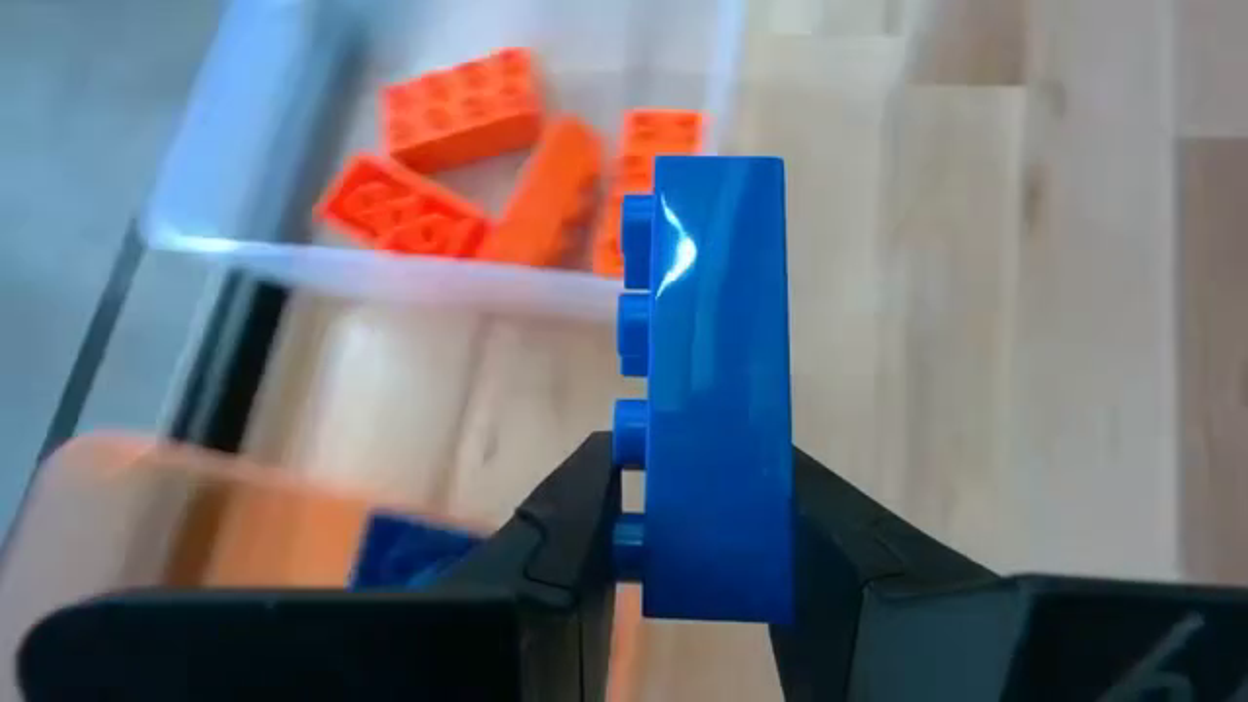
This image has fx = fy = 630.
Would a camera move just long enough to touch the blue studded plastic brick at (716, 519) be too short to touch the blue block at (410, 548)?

yes

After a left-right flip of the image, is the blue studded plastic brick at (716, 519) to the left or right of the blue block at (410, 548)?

left

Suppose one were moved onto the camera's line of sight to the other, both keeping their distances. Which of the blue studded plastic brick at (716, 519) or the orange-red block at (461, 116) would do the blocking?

the blue studded plastic brick

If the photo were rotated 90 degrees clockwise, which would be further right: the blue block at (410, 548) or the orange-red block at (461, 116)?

the orange-red block

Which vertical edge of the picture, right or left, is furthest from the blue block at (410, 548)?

right

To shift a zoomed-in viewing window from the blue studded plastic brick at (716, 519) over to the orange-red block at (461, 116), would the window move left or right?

left

